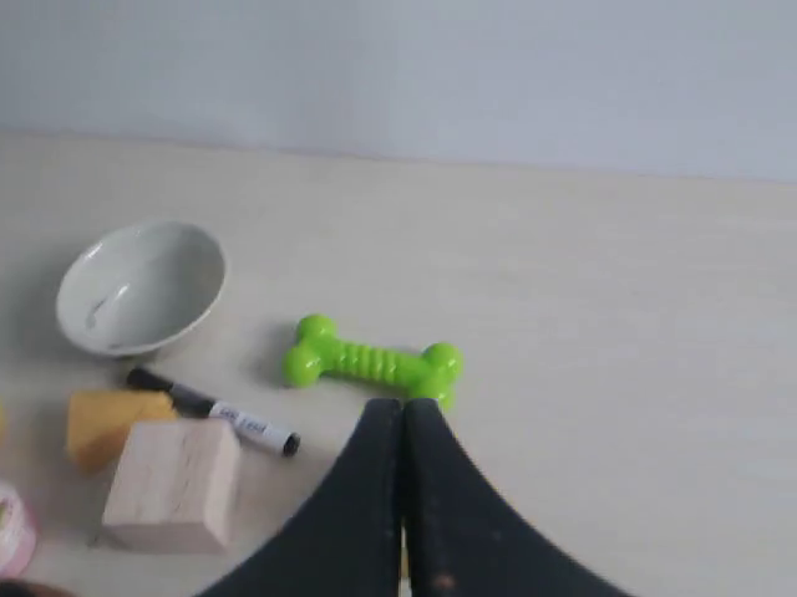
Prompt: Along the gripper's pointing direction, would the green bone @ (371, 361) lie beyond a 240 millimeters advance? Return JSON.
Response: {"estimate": true}

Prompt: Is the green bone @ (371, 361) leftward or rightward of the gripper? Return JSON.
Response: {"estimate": "left"}

